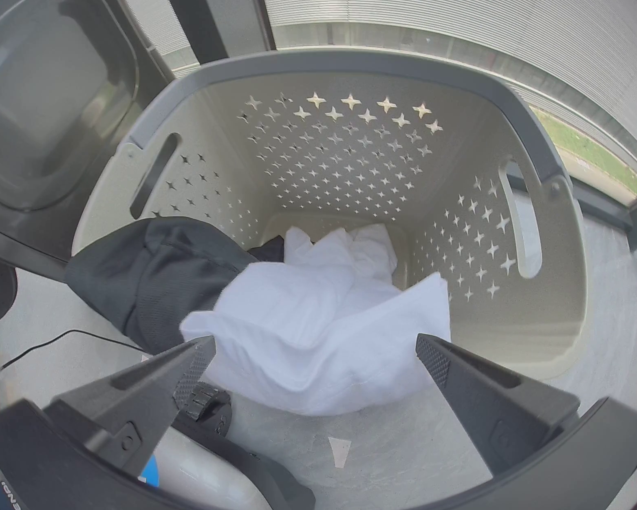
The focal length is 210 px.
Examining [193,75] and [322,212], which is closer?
[193,75]

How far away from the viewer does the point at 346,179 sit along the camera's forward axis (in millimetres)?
348

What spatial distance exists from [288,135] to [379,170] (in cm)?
14.9

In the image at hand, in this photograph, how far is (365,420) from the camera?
0.32m

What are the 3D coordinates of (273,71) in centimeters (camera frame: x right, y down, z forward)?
(-5.1, -20.5, 18.5)

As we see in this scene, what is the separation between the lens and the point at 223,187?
324 millimetres

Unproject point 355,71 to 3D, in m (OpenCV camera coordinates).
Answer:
(0.040, -0.188, 0.170)

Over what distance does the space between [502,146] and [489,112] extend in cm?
4.0

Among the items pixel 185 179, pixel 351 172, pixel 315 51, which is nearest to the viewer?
pixel 315 51

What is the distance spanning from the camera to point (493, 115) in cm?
15.0

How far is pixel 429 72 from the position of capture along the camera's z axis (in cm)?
14.7

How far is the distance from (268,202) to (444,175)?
364 mm

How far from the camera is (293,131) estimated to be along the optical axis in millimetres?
272

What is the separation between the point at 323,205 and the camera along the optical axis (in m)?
0.44

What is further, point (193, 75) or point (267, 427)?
point (267, 427)

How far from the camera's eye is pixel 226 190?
335 millimetres

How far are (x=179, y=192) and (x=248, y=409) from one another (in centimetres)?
38.8

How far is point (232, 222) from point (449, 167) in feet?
1.21

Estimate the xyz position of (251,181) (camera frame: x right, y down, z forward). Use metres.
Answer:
(-0.135, -0.146, 0.395)

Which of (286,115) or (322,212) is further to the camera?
(322,212)

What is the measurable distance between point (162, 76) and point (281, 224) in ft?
1.36

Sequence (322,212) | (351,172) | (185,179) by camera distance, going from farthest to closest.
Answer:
(322,212) → (351,172) → (185,179)

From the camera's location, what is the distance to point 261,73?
7.38 inches
